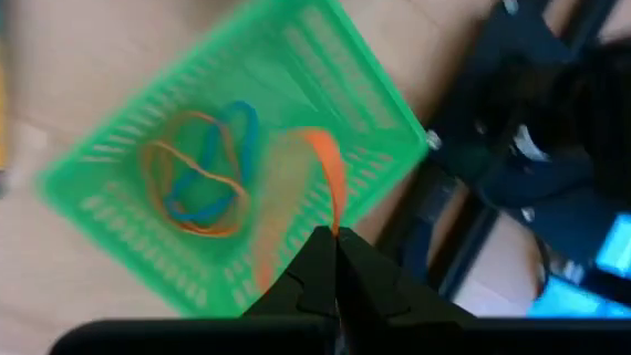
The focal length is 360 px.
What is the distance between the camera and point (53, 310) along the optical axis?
0.196m

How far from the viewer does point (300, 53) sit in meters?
0.217

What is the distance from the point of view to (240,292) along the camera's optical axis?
0.659 feet

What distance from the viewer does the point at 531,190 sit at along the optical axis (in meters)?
0.271

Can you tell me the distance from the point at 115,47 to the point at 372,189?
0.158 metres

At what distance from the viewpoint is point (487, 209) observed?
26.6 cm

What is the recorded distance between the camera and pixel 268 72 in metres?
0.218

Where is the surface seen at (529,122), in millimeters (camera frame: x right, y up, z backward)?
(126, 33, -216)

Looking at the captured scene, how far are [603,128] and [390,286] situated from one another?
0.159 metres

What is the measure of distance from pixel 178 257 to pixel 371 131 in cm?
13.5

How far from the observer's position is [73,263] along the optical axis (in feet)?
0.645

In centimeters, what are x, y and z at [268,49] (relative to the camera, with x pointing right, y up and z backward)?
(-2.9, 7.7, -21.6)

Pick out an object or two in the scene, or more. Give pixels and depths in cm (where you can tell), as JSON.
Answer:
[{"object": "green basket", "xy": [116, 150], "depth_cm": 17.2}, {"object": "orange band", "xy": [327, 174]}]

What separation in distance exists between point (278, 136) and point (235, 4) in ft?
0.264

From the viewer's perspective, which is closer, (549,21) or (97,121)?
(97,121)

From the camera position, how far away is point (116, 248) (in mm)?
152

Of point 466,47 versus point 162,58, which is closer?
point 162,58

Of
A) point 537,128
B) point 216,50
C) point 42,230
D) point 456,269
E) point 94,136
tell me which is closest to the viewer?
point 94,136
